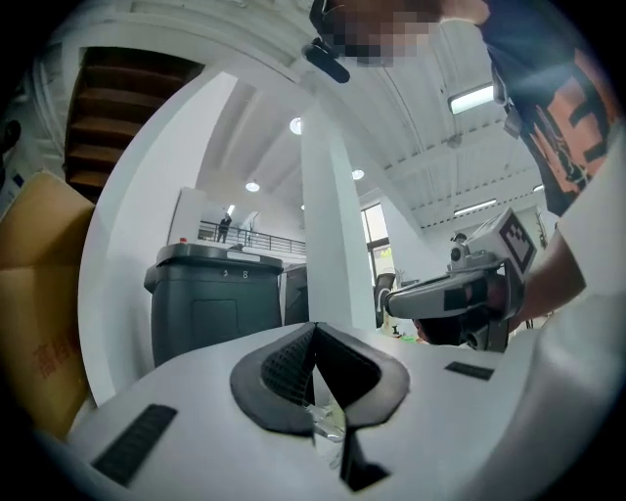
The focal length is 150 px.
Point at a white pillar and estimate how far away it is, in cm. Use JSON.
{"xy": [337, 268], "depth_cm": 59.7}
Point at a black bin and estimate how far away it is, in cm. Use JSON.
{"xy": [211, 295], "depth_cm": 43.7}
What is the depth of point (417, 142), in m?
1.569
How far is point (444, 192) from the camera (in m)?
2.639
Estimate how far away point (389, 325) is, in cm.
95.1
